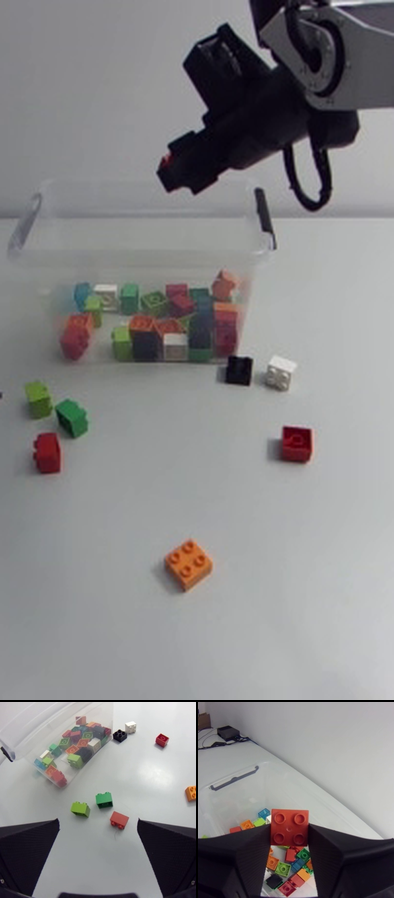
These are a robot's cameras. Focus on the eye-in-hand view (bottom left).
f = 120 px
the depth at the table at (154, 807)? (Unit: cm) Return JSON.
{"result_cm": 24.9}
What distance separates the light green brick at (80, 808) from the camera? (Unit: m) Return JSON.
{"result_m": 0.244}
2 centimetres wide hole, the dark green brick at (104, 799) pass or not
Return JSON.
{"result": false}
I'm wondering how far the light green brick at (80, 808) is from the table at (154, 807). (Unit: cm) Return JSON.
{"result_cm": 15.9}
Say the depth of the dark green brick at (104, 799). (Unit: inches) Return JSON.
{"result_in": 9.6}
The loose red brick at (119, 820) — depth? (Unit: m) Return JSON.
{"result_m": 0.222}
